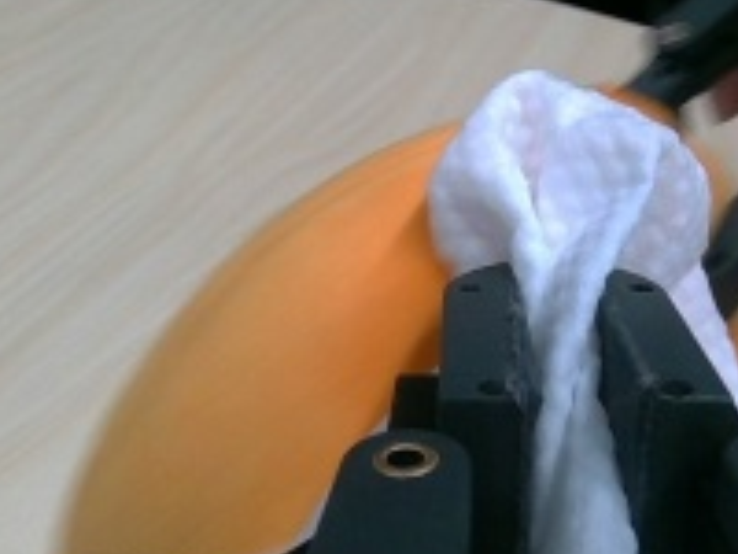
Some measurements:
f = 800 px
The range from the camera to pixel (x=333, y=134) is 34 cm.
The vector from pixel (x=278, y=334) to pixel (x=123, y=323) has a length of 15 cm.
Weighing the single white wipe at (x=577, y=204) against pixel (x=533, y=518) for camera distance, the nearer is pixel (x=533, y=518).
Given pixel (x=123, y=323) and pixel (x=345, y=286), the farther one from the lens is pixel (x=123, y=323).
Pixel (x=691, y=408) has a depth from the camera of 7 cm.
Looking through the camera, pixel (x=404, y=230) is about 12 cm away.
